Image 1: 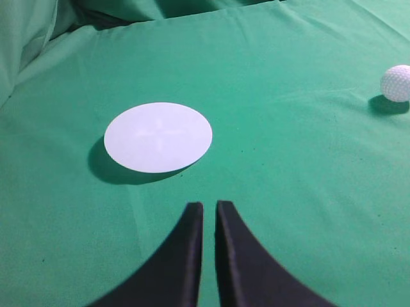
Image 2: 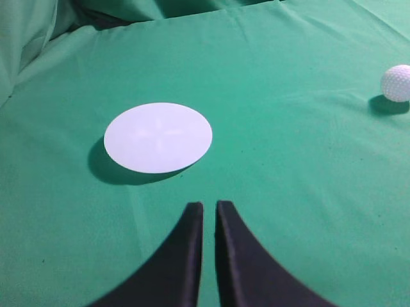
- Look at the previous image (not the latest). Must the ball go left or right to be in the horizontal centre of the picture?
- left
